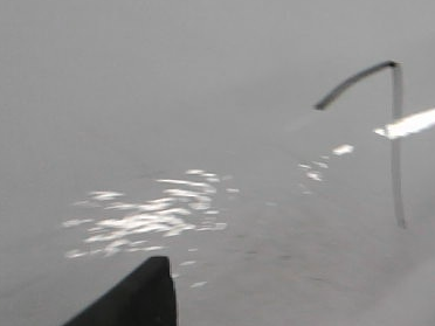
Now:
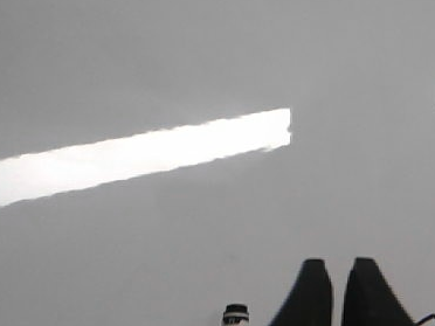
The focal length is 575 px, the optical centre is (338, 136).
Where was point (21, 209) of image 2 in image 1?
out of view
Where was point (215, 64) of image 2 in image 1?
out of view
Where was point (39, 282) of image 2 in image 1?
out of view
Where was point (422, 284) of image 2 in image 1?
[366, 13]
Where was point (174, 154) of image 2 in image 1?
out of view
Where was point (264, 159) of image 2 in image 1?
out of view
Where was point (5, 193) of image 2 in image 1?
out of view
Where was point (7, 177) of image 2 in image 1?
out of view
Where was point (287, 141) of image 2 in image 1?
out of view
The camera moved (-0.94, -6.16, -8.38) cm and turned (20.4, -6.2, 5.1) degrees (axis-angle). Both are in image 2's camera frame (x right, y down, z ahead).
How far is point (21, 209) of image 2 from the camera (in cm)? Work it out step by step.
In image 1: out of view, so can't triangulate
Depth ≈ 33.1 cm
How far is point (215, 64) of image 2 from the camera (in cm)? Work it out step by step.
In image 1: out of view, so can't triangulate
Depth ≈ 43.3 cm
